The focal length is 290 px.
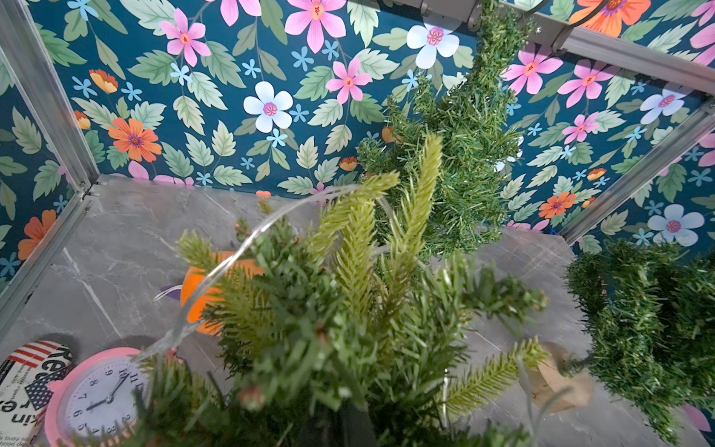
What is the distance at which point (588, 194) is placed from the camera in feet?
2.53

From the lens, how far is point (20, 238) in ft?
1.38

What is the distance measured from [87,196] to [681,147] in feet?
3.92

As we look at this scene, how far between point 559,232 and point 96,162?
3.786 ft

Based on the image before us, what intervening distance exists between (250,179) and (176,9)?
289 mm

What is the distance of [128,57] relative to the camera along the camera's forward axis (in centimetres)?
42.3

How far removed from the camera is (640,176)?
70.9 centimetres

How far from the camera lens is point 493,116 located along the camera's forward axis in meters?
0.33

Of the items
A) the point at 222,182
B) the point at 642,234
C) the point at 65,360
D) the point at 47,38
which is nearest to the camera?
the point at 65,360

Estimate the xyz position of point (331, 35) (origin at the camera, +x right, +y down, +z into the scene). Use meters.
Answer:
(-0.041, -0.271, 0.443)

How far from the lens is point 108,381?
31.7 centimetres

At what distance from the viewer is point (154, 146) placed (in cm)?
52.6

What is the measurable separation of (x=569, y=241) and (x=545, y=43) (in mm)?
576

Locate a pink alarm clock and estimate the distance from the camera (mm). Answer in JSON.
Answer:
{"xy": [96, 398], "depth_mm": 304}

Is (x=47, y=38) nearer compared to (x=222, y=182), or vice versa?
(x=47, y=38)

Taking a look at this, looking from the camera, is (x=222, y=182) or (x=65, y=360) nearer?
(x=65, y=360)

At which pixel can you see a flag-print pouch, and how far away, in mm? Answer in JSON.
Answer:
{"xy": [4, 394], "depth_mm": 278}

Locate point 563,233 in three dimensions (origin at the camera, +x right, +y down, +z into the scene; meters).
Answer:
(0.591, 0.029, 0.862)

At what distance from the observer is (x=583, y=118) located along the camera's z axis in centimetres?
61.0
